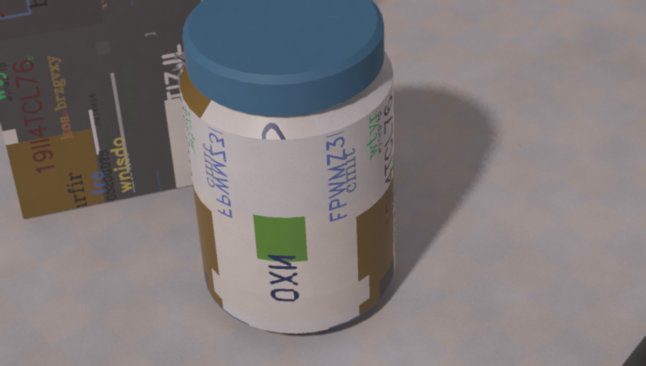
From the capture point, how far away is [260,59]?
1.300 ft

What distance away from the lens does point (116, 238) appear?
500mm

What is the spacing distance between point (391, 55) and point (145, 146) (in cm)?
13.4

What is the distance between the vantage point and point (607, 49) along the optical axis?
58.4 centimetres

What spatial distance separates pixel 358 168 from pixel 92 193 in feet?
0.453

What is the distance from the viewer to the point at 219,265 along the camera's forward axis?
0.446 m

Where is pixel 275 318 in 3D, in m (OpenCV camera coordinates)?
(-0.016, 0.045, 0.446)

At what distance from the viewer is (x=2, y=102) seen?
47.6 centimetres

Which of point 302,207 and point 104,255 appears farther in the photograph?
point 104,255

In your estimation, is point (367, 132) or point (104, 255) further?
point (104, 255)

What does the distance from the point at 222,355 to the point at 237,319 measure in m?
0.014

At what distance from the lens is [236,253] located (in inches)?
17.10

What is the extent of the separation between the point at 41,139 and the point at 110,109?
0.028 m

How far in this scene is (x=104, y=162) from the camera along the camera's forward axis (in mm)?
504

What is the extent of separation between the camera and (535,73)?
573 millimetres

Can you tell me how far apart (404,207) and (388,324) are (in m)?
0.062

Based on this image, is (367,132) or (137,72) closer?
(367,132)

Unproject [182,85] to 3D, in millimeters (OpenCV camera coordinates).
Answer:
(-44, -30, 421)

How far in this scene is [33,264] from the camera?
19.31 inches

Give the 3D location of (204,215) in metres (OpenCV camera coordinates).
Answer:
(-0.039, 0.011, 0.438)

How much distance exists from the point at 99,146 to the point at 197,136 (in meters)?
0.094
